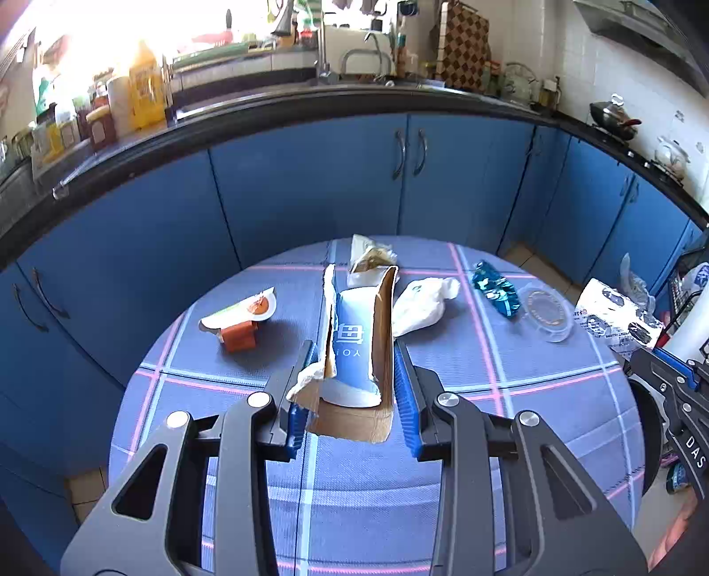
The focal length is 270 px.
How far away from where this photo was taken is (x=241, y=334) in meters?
0.228

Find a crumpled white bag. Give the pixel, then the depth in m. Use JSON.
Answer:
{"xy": [421, 304], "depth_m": 0.263}

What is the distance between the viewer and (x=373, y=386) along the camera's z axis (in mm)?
100

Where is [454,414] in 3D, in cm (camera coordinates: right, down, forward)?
(2.9, 3.8, 6.9)

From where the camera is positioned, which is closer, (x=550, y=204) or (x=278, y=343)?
(x=278, y=343)

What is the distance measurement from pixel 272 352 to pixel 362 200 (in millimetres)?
376

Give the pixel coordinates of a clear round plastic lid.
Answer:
[547,315]

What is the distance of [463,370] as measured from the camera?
0.235m

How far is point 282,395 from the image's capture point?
81mm

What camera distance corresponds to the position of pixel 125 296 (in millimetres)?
330

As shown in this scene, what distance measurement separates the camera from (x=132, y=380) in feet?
0.678

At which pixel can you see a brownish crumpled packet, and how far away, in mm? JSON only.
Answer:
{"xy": [370, 262], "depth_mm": 301}

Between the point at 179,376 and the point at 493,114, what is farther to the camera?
the point at 493,114

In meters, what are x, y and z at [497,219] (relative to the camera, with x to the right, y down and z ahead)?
(0.600, -0.269, 1.007)

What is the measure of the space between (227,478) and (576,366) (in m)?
0.338

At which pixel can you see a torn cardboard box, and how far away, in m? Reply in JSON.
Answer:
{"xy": [359, 341], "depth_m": 0.107}

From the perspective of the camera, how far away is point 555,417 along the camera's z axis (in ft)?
0.616

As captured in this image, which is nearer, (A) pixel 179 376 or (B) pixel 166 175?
(A) pixel 179 376

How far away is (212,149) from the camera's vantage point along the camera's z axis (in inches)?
12.02

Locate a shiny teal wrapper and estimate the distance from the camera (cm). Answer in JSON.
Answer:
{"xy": [494, 288], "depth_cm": 28.3}

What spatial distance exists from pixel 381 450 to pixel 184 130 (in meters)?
0.425

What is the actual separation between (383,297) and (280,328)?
0.175m

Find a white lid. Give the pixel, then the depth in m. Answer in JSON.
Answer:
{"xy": [235, 314], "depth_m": 0.233}
